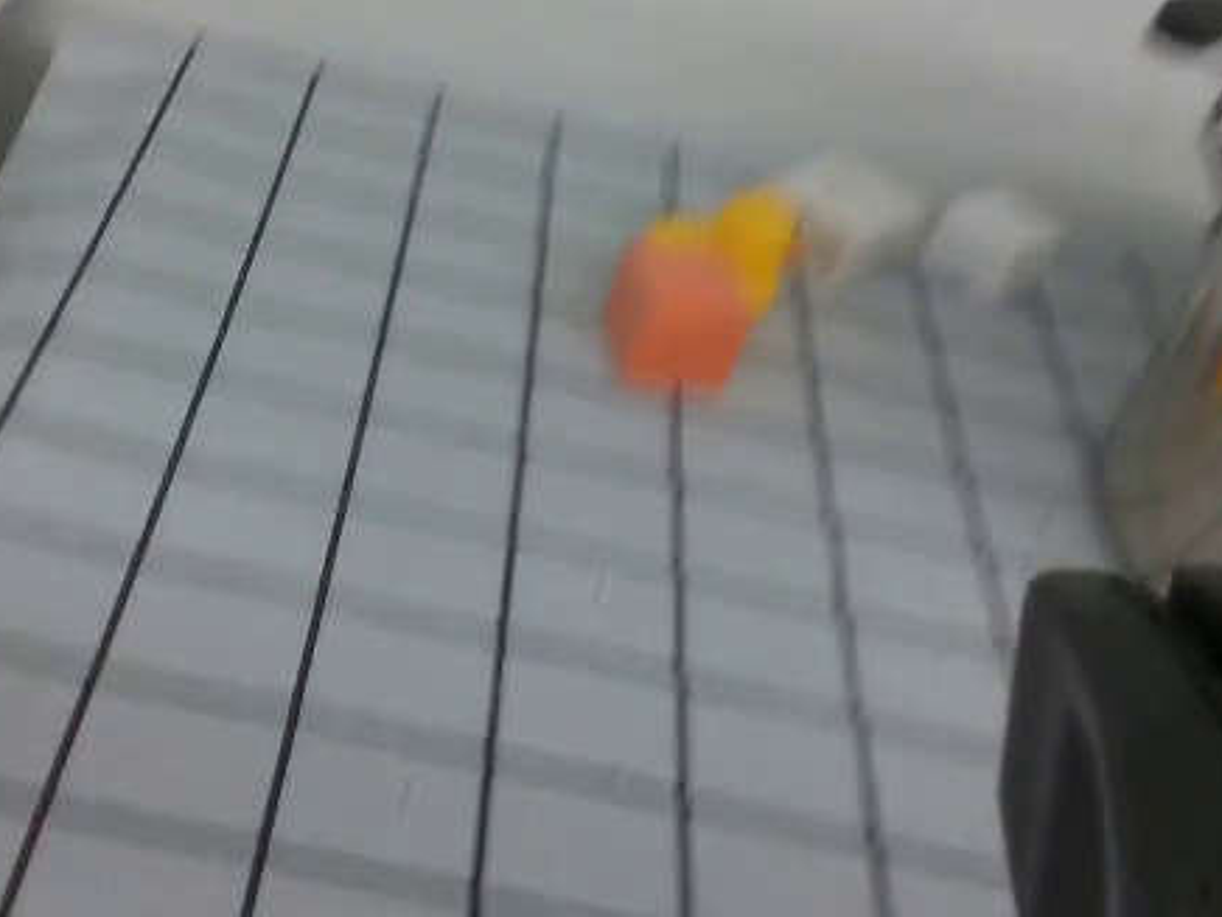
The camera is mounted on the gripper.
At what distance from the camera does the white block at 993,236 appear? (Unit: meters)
Around 0.643 m.

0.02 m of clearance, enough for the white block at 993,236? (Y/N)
N.

